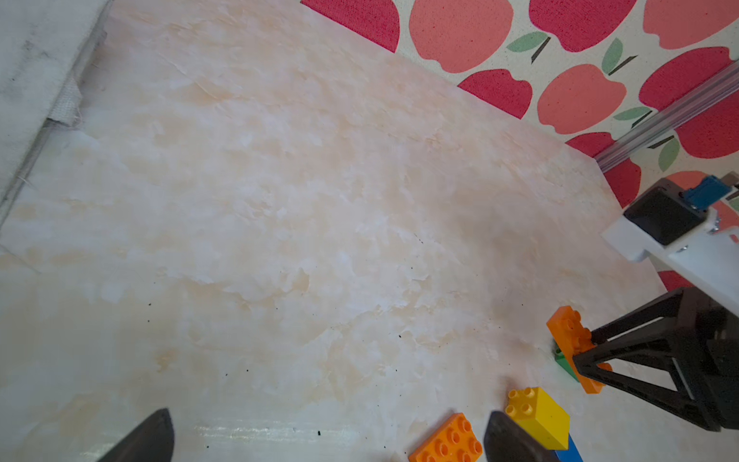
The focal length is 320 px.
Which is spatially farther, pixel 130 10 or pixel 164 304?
pixel 130 10

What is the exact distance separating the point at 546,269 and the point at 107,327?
0.515 m

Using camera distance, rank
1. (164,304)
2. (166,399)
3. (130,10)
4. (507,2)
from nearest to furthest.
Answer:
1. (166,399)
2. (164,304)
3. (130,10)
4. (507,2)

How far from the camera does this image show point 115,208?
21.4 centimetres

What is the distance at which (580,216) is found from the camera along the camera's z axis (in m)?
0.646

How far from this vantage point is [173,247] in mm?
223

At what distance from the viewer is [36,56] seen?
19.3cm

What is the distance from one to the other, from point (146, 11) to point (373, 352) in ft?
1.302

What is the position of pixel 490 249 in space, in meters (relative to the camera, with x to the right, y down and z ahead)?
(0.153, 0.023, 0.443)

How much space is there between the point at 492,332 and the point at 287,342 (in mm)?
234

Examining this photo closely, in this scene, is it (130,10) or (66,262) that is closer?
(66,262)

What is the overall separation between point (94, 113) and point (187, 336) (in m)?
0.190

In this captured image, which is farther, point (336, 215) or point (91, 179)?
point (336, 215)

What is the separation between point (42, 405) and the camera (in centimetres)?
14.8

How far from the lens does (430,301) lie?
0.340m

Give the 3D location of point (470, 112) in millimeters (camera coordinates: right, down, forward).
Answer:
(177, -199, 618)

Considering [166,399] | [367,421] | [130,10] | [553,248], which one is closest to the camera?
[166,399]

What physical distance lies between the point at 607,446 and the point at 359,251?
338mm

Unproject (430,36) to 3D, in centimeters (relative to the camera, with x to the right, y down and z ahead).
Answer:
(10.5, -32.5, 60.9)

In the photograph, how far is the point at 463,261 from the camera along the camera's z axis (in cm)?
40.0

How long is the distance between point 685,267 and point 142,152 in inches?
14.51

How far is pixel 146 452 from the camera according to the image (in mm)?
73

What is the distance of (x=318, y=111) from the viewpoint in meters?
0.392
